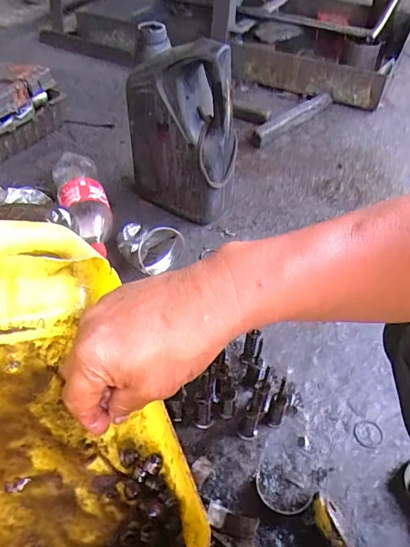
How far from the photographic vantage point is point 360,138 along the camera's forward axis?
1.115 meters

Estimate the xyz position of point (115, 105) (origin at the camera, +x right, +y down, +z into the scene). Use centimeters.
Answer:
(-23.6, -44.5, 116.1)

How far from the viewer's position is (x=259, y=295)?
0.834ft

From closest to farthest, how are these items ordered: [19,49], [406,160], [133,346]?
[133,346] → [406,160] → [19,49]

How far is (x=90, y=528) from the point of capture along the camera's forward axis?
0.289 m

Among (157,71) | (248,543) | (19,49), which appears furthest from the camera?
(19,49)

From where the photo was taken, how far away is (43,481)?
297mm

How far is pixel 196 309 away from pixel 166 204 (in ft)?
2.223

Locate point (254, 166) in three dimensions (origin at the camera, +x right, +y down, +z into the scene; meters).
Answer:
(0.120, -0.257, 1.056)

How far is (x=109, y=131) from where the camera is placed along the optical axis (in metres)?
1.126

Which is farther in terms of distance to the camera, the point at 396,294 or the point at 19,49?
the point at 19,49

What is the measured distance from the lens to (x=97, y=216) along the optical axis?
810 millimetres

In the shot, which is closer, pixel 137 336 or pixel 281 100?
pixel 137 336

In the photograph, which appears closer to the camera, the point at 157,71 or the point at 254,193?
the point at 157,71

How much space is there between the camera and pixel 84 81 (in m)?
1.326

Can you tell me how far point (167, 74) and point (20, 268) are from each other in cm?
49.2

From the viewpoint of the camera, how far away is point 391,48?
147.1 centimetres

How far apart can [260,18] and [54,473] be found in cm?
133.9

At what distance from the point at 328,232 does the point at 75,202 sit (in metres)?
0.627

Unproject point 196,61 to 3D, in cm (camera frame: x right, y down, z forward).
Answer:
(-1.4, -33.6, 69.5)

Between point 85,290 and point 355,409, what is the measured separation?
44.4cm

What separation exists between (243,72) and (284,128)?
20.1cm

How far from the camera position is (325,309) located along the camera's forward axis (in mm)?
277
